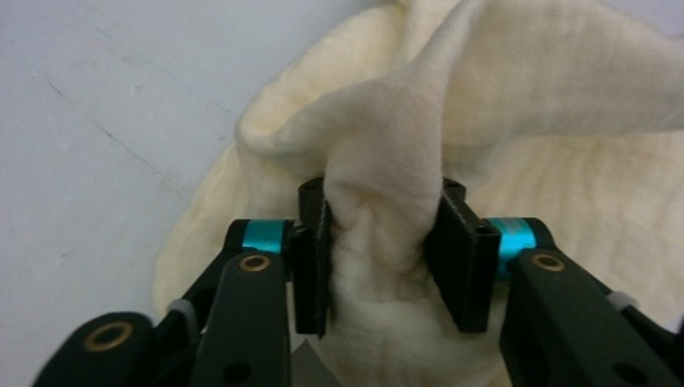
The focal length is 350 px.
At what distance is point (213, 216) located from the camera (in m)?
0.11

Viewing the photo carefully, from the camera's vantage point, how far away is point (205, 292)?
70 mm

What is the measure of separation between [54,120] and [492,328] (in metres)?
0.18

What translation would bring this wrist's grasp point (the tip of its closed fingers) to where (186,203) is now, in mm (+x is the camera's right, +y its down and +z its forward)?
(-65, -3, 13)

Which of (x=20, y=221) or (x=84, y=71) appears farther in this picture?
(x=84, y=71)

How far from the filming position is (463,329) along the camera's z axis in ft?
0.25

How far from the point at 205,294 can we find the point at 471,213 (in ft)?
0.20

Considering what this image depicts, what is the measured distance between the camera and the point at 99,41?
169mm

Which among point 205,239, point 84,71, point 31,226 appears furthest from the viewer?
point 84,71

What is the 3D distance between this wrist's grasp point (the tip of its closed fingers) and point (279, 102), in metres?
0.05

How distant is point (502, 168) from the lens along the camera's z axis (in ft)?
0.37

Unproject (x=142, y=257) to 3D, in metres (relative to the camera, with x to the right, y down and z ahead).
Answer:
(-0.069, 0.022, 0.122)

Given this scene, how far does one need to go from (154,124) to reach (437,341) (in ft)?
0.44

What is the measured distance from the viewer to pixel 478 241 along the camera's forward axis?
7.2cm

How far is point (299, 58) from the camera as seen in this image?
140mm

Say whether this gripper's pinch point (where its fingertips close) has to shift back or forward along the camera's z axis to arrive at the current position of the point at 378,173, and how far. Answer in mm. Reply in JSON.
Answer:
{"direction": "back", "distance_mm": 24}

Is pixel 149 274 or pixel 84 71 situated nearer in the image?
pixel 149 274

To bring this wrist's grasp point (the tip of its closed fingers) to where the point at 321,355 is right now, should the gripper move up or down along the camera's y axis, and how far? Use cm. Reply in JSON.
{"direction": "down", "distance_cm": 3.4}

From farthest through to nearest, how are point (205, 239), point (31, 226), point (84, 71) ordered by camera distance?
1. point (84, 71)
2. point (31, 226)
3. point (205, 239)

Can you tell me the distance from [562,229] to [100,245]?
0.15 meters

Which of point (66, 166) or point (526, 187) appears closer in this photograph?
point (526, 187)

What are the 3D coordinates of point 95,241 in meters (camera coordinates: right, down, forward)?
(-0.089, 0.017, 0.126)

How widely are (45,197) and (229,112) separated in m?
0.08

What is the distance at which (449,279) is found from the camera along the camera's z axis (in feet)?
0.27

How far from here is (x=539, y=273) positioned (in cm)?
6.6

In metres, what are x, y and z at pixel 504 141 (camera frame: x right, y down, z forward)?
(0.049, -0.016, 0.106)

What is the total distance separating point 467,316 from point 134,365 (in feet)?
0.20
